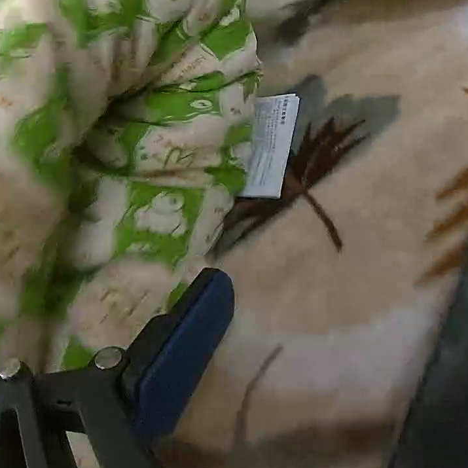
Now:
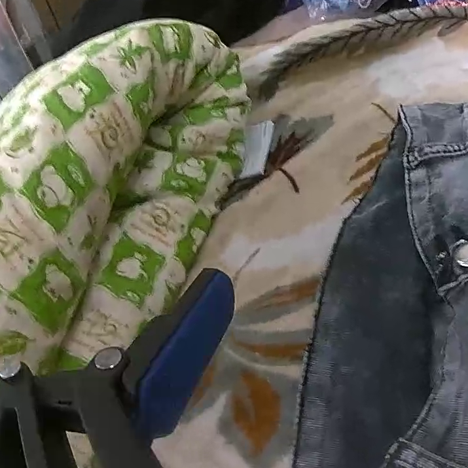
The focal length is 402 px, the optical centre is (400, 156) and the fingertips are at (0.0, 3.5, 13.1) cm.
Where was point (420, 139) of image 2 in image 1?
out of view
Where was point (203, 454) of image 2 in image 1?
out of view
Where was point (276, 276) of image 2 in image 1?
[313, 405]
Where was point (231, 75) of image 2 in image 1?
[229, 26]
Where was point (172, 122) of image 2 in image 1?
[125, 115]
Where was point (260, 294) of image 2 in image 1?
[289, 430]
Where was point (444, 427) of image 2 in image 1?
out of view
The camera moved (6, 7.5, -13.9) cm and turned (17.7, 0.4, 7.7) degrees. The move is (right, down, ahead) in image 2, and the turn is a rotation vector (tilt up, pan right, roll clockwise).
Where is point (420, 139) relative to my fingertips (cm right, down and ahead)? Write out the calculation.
Match in image 1: out of view, so can't triangulate
Estimated depth: about 29.5 cm
Right of the camera = (x - centre x) * depth / focal length = (420 - 400) * 29.5 / 402 = 1.5 cm
Down from the camera = (y - centre y) * depth / focal length = (139 - 156) * 29.5 / 402 = -1.2 cm
Offset = (right, down, depth) - fingertips = (1.5, -1.2, 29.5) - (0.0, 3.5, 13.1) = (1.5, -4.7, 16.4) cm
Would closing now pinch that exact spot? no
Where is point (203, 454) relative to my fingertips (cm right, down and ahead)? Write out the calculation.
Match in image 1: out of view, so can't triangulate
Estimated depth: about 15.5 cm
Right of the camera: about -10.8 cm
Down from the camera: about 16.3 cm
Offset = (right, down, depth) - fingertips = (-10.8, 16.3, 15.5) - (0.0, 3.5, 13.1) = (-10.8, 12.8, 2.4) cm
Would closing now pinch that exact spot? no
